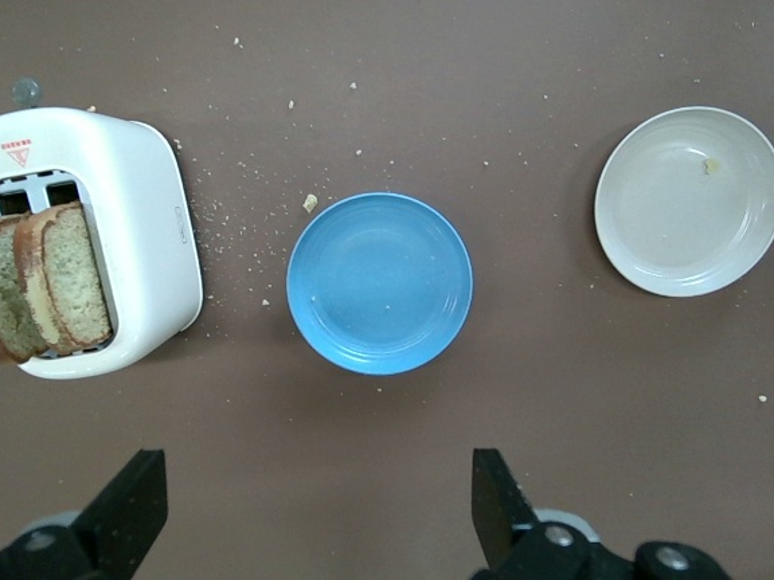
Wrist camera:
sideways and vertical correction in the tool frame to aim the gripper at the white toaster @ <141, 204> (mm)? left 173 millimetres, up 88 millimetres
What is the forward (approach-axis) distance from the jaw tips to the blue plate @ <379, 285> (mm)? 414 millimetres
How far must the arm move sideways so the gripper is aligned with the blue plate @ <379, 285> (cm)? right 3.8 centimetres
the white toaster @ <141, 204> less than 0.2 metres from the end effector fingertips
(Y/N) N
